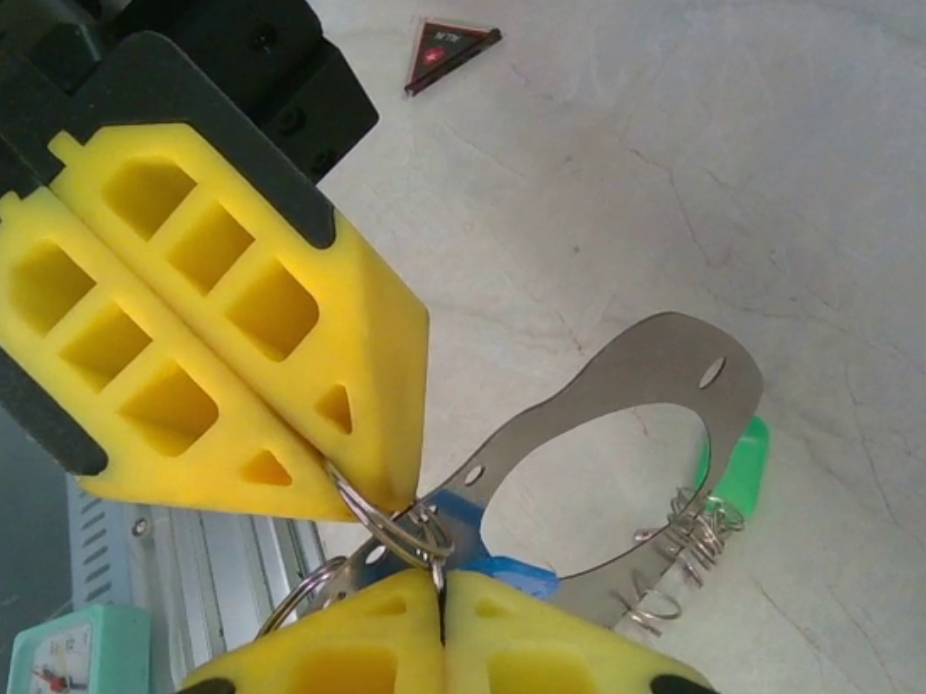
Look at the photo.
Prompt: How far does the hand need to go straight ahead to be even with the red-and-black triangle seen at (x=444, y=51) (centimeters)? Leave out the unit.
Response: 41

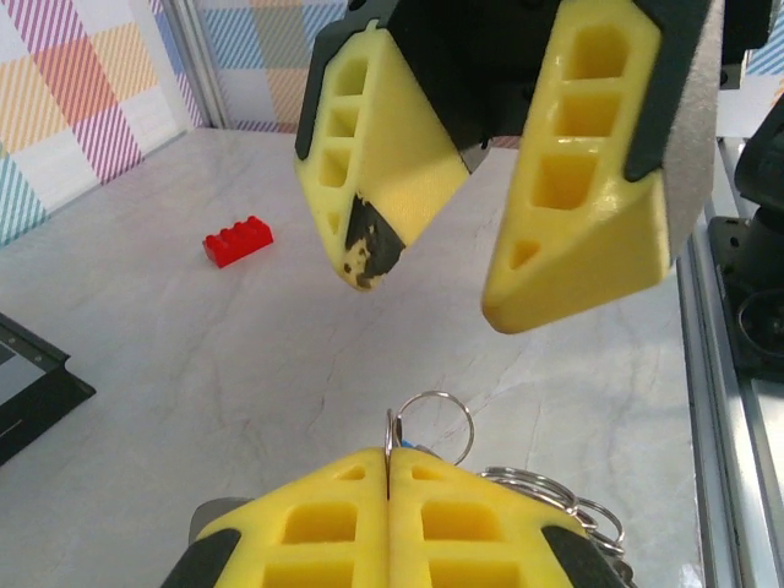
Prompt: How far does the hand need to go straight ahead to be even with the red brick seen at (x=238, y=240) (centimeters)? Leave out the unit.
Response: 40

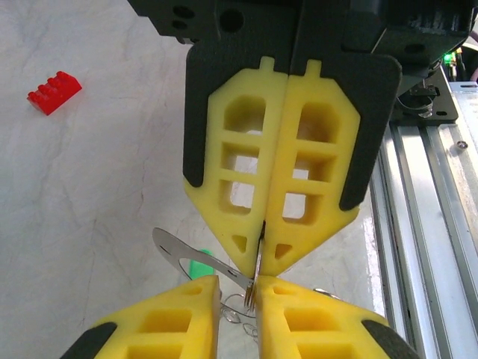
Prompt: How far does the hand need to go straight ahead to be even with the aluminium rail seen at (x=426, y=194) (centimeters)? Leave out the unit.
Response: 18

